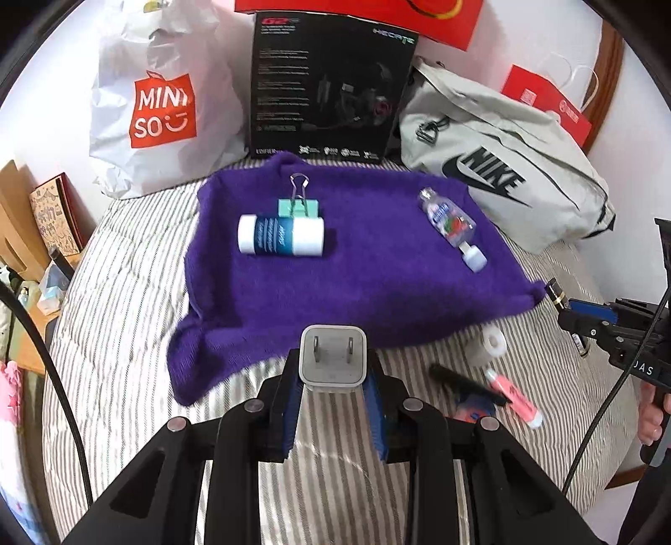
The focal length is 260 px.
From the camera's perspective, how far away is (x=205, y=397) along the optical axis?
164mm

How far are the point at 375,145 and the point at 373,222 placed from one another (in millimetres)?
162

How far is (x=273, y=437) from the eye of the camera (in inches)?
2.54

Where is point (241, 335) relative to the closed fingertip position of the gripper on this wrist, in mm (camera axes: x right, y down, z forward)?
(-59, -6, 29)

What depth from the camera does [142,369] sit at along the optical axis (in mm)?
164

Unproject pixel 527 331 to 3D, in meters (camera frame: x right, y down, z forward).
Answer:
(0.231, 0.048, 0.237)

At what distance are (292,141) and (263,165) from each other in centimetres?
9.8

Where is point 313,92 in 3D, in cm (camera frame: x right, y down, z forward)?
(-2.4, -26.3, 26.5)

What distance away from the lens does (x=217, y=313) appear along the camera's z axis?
18.0 centimetres

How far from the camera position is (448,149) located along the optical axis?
30.9 cm

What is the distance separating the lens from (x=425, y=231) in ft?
0.957

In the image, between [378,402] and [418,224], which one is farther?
[418,224]

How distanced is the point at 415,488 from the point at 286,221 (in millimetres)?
211

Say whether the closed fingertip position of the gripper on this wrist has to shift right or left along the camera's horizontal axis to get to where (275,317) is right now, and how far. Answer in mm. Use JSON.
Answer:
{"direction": "left", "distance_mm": 46}

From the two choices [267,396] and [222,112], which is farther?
[222,112]

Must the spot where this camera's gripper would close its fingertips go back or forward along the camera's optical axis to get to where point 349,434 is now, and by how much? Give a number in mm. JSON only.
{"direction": "forward", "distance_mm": 34}

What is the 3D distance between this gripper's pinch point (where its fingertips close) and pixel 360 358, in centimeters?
3.5

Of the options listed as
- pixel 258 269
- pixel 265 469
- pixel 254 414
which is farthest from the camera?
pixel 258 269

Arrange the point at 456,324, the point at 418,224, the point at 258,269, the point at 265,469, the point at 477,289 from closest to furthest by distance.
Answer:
the point at 265,469 → the point at 456,324 → the point at 258,269 → the point at 477,289 → the point at 418,224

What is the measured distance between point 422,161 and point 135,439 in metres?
0.482

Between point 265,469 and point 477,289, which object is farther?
point 477,289

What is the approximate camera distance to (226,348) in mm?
160

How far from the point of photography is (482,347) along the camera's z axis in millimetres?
190

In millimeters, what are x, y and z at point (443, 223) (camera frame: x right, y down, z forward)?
(133, -81, 280)

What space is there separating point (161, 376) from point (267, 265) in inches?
5.42

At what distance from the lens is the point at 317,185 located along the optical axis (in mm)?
293
